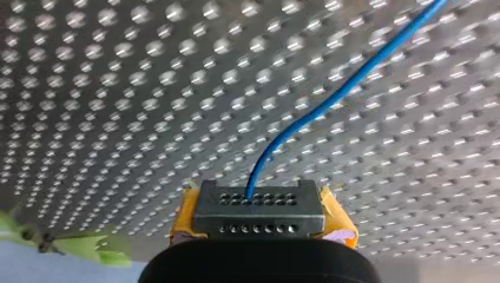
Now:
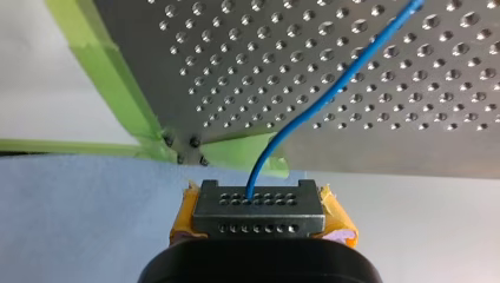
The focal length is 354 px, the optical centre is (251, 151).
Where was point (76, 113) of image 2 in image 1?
out of view
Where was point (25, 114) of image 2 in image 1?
out of view
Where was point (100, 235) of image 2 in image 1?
out of view
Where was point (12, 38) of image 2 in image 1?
out of view
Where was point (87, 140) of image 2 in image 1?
out of view
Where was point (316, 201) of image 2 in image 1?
on the gripper
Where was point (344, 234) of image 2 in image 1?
on the gripper
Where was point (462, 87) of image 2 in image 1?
hidden
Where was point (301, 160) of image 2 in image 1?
[134, 255]
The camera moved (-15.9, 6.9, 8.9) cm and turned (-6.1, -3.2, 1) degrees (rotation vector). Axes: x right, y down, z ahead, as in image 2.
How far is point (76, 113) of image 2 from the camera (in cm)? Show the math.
Same point in image 1: out of view, so can't triangulate
Estimated depth ≈ 36.1 cm
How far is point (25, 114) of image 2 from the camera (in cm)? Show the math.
Same point in image 1: out of view, so can't triangulate
Estimated depth ≈ 37.9 cm
